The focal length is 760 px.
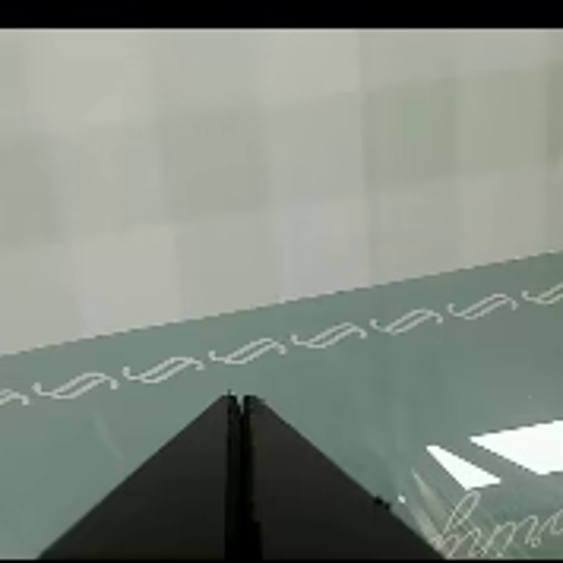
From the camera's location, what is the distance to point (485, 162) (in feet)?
1.037

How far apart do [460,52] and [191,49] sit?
0.105m

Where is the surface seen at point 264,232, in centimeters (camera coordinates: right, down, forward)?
(-0.7, -1.9, 30.0)

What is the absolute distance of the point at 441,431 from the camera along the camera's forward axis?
347 millimetres

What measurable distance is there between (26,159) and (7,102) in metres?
0.020

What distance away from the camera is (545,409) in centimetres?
35.8

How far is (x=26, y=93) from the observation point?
26.4cm

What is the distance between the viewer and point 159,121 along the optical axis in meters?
0.278

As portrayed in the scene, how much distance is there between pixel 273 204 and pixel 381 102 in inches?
2.24

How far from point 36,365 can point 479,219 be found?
0.190 m

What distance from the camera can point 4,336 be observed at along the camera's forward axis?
0.285m

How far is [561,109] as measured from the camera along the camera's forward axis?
31.8 cm

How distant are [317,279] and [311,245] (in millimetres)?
15

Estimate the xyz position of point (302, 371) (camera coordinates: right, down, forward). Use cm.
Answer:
(0.9, 3.8, 32.1)

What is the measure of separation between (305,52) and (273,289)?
9.2cm

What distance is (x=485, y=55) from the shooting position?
0.994ft

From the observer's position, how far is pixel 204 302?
0.990ft

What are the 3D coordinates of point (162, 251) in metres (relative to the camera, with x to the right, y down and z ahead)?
(-0.046, -0.012, 0.292)
